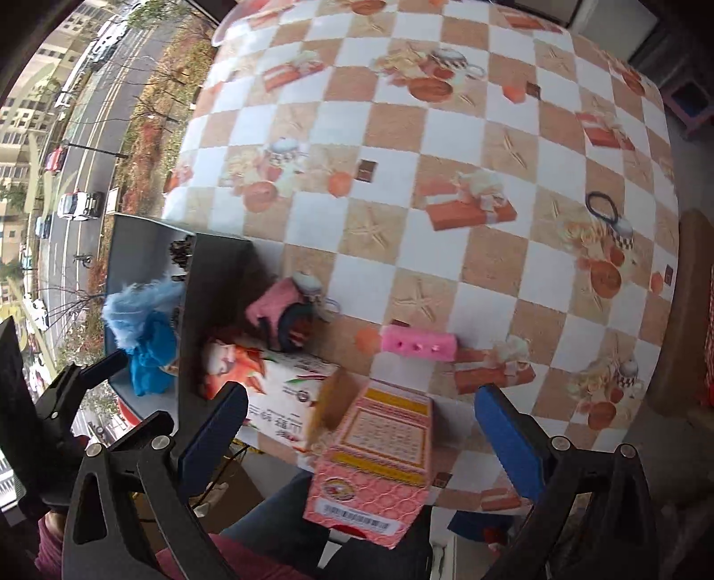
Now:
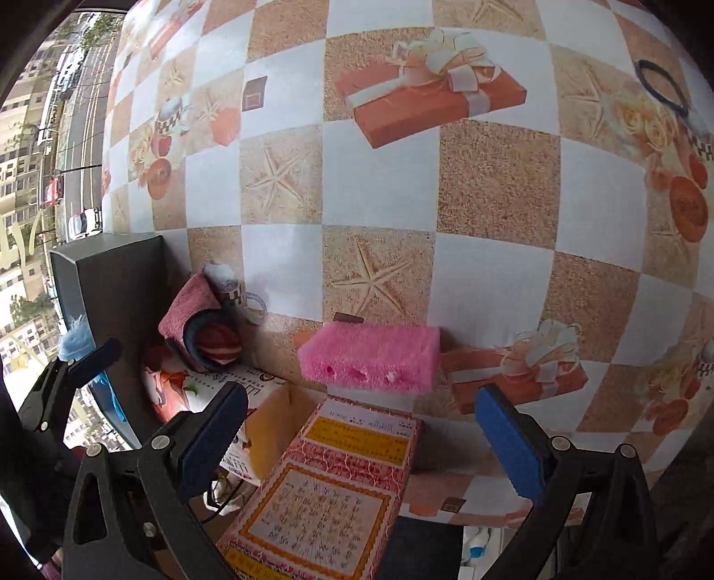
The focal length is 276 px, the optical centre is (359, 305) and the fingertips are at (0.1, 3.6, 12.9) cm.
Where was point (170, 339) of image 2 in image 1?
[262, 318]
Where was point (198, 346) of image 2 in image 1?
[288, 328]
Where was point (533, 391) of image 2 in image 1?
[502, 380]
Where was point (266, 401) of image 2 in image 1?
[332, 374]
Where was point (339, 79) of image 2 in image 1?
[423, 184]
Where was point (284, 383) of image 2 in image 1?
[339, 367]
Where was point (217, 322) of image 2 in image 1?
[303, 313]
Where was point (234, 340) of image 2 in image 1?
[307, 330]
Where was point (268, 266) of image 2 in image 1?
[351, 283]
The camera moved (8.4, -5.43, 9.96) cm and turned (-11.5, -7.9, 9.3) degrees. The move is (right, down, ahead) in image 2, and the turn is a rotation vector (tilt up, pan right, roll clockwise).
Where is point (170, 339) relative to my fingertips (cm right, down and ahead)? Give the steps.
Same point in image 1: (262, 318)
Lens distortion: too large to triangulate
Depth ≈ 17.5 cm
Right of the camera ≈ -14.7 cm
Down from the camera ≈ 2.6 cm
From the fingertips = (right, down, depth) − fingertips = (-14.7, 2.6, 17.5) − (0.1, 3.6, 12.9) = (-14.8, -1.0, 4.6) cm
Between the fingers? no
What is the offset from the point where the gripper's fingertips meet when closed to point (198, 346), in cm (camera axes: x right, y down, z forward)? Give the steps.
Same point in image 1: (288, 328)
Lens distortion: too large to triangulate
Depth ≈ 17.4 cm
Right of the camera ≈ -11.8 cm
Down from the camera ≈ 3.0 cm
From the fingertips = (right, down, depth) − fingertips = (-11.8, 3.0, 17.4) − (0.1, 3.6, 12.9) = (-11.9, -0.6, 4.5) cm
Between the fingers? no
